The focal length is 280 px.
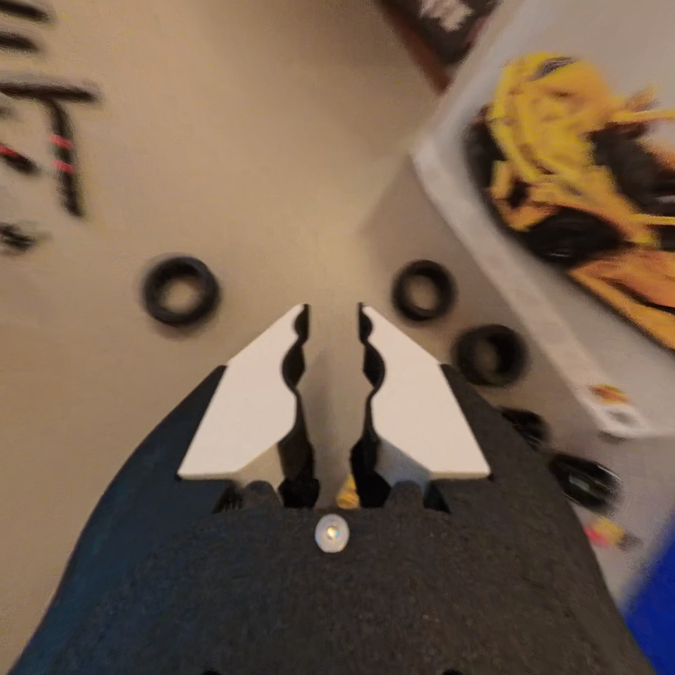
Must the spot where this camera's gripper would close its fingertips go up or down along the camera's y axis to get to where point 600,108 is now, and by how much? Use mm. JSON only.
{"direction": "up", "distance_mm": 89}

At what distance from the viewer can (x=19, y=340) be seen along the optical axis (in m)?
0.16

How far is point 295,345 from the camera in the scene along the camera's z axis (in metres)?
0.10

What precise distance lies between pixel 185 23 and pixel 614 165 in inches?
11.33

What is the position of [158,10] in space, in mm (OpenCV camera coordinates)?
(-126, -230, 199)

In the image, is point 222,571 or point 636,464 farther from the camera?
point 636,464

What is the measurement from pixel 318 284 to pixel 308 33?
19.9 cm

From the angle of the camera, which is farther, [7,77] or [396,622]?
[7,77]

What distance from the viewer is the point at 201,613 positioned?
0.04m

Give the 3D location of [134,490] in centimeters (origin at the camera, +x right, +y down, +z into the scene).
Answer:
(-4.3, 3.2, 6.0)

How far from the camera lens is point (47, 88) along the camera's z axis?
0.17 m

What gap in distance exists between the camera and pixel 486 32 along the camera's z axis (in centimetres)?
14.8

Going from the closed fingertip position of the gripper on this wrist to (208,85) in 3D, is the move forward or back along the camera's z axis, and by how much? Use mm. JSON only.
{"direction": "forward", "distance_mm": 48}

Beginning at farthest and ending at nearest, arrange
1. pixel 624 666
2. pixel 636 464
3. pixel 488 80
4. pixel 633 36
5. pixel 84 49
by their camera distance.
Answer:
pixel 636 464 > pixel 84 49 > pixel 488 80 > pixel 633 36 > pixel 624 666

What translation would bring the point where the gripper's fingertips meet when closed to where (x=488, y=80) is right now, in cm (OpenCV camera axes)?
(8.4, -12.6, 0.4)

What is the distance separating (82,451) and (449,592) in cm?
20.7

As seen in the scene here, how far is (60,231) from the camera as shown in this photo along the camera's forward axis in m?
0.17

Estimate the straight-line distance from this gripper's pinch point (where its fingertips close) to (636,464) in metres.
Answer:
0.28

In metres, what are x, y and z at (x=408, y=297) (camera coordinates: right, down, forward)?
(0.049, -0.028, 0.196)

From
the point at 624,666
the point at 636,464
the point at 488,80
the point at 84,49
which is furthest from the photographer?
the point at 636,464

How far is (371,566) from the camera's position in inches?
1.79

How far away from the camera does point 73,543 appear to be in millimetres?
159

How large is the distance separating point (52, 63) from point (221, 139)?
111mm

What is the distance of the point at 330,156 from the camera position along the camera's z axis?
8.37 inches

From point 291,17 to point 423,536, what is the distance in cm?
33.2

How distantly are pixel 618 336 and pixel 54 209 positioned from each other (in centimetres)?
36.5

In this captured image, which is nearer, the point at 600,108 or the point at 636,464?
the point at 600,108
